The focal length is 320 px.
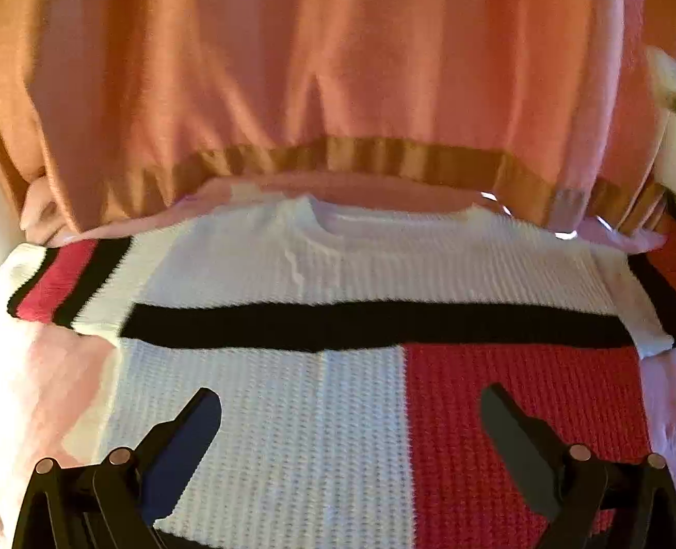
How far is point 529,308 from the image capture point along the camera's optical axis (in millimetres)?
249

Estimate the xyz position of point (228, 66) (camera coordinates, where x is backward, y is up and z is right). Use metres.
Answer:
(-0.263, 0.216, -0.113)

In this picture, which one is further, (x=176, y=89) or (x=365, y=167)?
(x=365, y=167)

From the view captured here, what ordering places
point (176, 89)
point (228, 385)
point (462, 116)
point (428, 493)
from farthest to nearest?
point (462, 116)
point (176, 89)
point (228, 385)
point (428, 493)

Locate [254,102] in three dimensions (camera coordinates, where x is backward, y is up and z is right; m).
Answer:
(-0.306, 0.190, -0.093)

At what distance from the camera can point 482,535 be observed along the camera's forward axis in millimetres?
123

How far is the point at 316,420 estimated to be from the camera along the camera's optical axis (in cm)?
18.8

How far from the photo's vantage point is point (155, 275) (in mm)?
281

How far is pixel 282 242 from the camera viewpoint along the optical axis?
1.017 feet

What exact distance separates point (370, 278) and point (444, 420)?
13.5 cm

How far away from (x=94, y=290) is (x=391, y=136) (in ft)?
1.270

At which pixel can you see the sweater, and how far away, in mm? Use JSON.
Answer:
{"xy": [349, 279], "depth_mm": 274}

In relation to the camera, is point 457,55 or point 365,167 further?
point 365,167

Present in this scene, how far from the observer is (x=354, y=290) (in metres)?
0.266

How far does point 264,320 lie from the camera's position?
245mm

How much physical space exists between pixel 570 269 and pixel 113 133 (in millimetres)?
554

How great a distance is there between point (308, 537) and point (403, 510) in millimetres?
57

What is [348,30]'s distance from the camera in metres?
0.256
